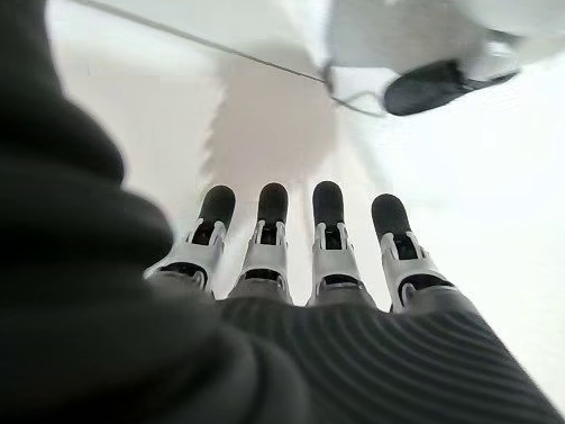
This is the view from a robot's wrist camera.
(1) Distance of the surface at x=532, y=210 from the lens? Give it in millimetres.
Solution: 481 mm
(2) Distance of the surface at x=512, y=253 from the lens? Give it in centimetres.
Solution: 50.1 cm
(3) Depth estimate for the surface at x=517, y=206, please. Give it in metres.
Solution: 0.485 m
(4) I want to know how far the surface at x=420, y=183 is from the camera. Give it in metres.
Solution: 0.512 m
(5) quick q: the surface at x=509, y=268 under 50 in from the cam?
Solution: yes
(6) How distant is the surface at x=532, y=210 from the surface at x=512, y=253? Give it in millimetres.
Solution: 68 mm
